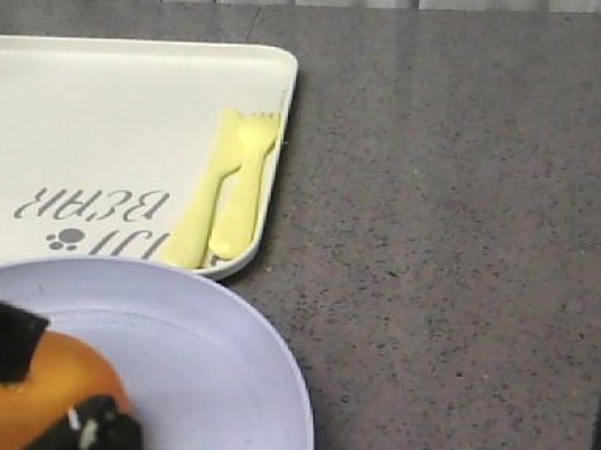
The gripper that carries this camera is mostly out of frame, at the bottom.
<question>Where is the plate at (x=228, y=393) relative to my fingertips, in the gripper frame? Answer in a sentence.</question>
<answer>Shift 56 mm left, 110 mm down and 188 mm forward.</answer>
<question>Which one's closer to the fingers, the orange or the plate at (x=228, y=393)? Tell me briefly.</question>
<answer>closer: the orange</answer>
